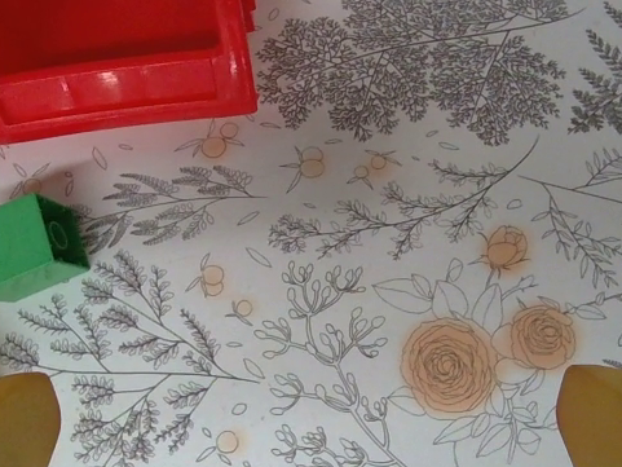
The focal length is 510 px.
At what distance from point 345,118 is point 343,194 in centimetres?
3.7

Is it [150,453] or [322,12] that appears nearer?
[150,453]

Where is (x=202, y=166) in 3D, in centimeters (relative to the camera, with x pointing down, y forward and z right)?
(-3.2, 23.6, -5.1)

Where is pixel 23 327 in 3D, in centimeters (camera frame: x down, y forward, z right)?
(4.2, 22.6, -12.9)

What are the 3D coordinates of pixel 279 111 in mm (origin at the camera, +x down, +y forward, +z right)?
(-58, 239, -15)

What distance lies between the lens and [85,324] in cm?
22.5

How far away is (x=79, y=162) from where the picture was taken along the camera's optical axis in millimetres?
239

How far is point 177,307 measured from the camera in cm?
22.4

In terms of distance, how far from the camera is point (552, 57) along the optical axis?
0.24 meters

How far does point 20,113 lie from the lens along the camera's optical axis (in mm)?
203

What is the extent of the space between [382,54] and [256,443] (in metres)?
0.18

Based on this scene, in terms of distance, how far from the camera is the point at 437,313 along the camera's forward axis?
0.22 metres

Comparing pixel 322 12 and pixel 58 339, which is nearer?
pixel 58 339

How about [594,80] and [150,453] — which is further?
[594,80]

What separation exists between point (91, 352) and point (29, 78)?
0.389 feet

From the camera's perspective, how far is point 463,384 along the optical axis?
0.21 meters

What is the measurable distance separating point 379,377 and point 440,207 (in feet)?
0.26

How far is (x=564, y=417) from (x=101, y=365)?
0.618ft

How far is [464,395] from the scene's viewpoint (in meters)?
0.21

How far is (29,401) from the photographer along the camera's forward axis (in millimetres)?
86

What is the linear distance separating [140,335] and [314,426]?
85 mm
